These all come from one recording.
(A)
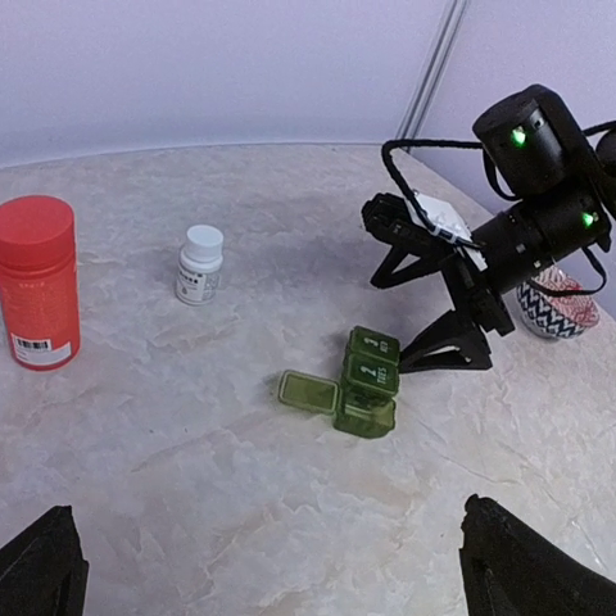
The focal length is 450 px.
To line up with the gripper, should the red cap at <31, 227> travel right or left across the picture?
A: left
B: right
B
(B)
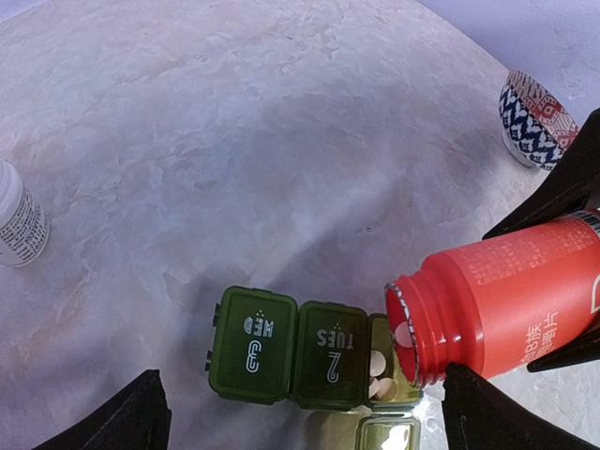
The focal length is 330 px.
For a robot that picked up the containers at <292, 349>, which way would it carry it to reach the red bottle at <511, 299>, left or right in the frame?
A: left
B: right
B
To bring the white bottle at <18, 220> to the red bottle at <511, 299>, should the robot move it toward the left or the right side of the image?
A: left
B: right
B
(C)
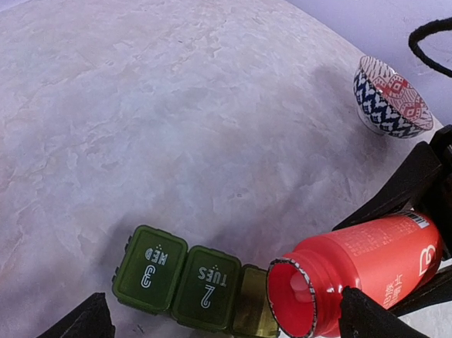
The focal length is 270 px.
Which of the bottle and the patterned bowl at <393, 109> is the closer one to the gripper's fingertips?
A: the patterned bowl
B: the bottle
B
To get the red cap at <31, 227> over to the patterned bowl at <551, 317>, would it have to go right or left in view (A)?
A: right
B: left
A
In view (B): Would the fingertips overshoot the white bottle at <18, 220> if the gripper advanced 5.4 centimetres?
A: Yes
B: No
A
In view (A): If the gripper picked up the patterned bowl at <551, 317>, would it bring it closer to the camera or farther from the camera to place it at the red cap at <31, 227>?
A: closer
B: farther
A
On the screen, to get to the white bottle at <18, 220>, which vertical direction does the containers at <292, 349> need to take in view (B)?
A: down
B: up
B
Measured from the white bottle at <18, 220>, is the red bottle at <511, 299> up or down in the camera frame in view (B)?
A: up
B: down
B
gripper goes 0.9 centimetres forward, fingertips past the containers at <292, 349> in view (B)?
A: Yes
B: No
B
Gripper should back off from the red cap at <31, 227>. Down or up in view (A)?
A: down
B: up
A
